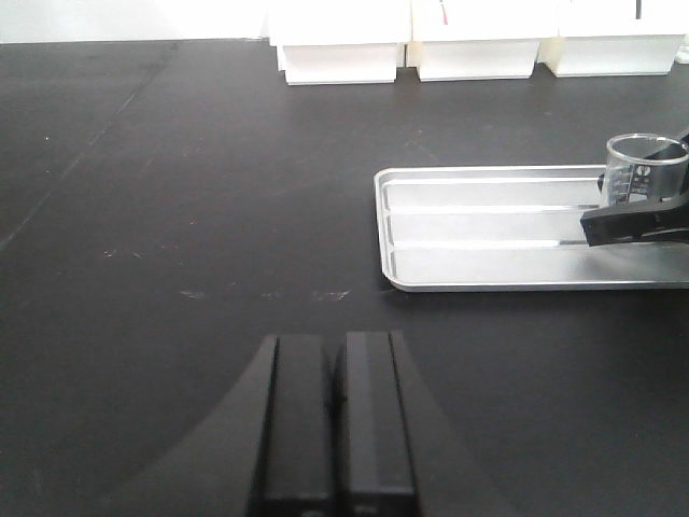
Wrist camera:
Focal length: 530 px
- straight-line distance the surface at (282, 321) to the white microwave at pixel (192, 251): Not in view
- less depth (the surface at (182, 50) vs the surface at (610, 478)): The surface at (610, 478)
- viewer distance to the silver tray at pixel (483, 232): 38.1 centimeters
